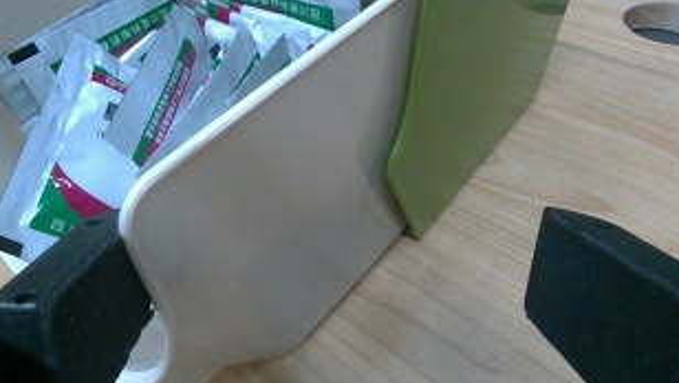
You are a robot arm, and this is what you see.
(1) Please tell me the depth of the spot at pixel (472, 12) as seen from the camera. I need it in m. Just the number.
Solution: 0.136
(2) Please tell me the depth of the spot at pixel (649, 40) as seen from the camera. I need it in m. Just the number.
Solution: 0.300
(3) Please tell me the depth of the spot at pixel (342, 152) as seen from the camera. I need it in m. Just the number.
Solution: 0.116
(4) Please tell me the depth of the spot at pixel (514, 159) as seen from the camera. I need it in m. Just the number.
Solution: 0.236
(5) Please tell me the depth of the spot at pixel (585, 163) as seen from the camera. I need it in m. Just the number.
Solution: 0.234
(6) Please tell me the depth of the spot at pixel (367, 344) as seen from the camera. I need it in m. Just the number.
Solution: 0.174
